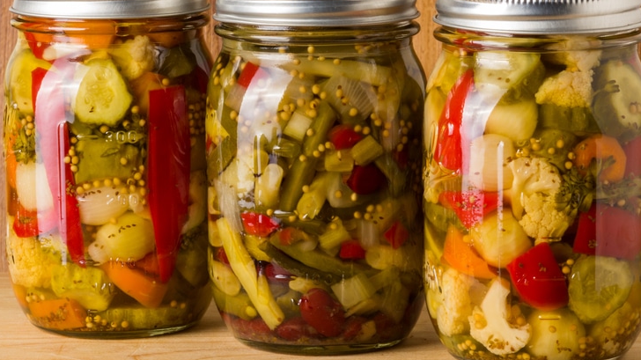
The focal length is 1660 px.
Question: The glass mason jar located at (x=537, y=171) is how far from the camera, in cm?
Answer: 56.2 cm.

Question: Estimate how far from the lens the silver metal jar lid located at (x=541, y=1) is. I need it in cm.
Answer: 56.0 cm.

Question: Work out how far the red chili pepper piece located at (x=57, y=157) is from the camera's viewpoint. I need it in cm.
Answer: 61.0 cm.

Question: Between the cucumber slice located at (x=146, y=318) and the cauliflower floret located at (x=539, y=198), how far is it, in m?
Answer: 0.160 m.

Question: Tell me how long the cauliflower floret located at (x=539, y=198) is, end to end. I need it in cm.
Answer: 2.9 cm.

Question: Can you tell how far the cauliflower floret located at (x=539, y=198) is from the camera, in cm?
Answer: 56.3 cm.

